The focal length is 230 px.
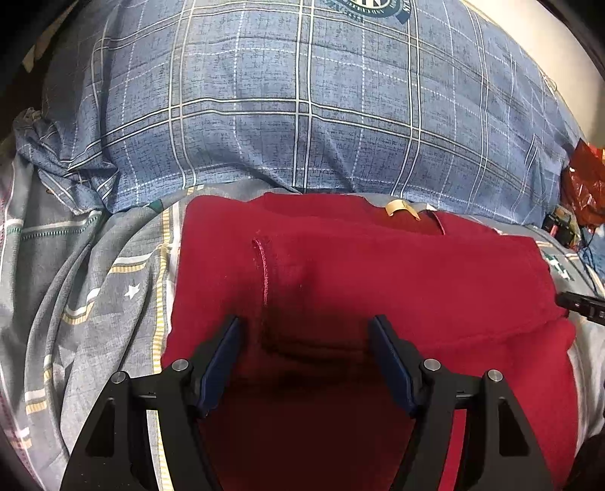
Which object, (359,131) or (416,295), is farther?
(359,131)

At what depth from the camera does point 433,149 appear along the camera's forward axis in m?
0.269

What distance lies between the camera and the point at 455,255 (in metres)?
0.175

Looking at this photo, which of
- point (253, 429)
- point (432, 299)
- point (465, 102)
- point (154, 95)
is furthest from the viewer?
point (465, 102)

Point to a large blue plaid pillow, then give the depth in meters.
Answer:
(303,94), 0.216 meters

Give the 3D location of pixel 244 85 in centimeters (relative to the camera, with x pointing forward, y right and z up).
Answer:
(20.1, -6.5, 18.7)

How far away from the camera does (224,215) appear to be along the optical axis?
0.530 feet

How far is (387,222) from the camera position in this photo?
0.224 metres

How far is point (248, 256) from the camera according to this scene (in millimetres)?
138

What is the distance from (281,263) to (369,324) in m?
0.061

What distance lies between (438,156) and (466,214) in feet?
0.409

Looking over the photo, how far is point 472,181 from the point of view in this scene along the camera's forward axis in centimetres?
29.9

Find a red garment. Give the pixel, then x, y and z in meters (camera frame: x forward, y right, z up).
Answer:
[378, 272], at (0.149, 0.049, -0.011)

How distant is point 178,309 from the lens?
12.2cm

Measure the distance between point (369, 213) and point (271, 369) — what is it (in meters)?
0.180

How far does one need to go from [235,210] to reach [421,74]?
0.309 m

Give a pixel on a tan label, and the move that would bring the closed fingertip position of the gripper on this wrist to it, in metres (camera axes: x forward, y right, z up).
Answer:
(395, 206), offset (0.118, 0.104, 0.092)

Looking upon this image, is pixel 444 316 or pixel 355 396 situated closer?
pixel 355 396

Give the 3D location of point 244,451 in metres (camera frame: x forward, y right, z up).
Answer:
(0.080, -0.028, -0.092)

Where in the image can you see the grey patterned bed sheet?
(95, 283)

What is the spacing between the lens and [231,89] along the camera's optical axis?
200mm
